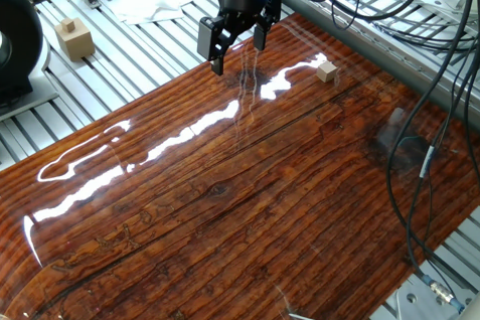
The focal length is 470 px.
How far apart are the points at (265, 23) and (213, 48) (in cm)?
9.8
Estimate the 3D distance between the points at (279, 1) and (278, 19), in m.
0.034
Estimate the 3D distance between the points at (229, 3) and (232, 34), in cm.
5.1
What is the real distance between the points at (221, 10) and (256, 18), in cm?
5.7
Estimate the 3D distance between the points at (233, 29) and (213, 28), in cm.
4.0
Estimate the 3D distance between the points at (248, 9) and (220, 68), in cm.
11.0
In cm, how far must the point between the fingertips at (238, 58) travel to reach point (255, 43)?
4.3
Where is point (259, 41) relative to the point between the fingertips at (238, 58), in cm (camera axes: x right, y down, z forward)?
3.3, -2.9, 0.7
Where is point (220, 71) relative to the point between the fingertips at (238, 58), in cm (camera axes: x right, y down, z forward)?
-2.9, 2.6, -3.0
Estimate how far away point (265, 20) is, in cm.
69.8
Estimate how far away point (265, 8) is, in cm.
72.5
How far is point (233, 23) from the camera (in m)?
0.661
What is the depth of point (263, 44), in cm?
74.7
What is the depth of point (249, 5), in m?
0.624
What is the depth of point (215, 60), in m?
0.694
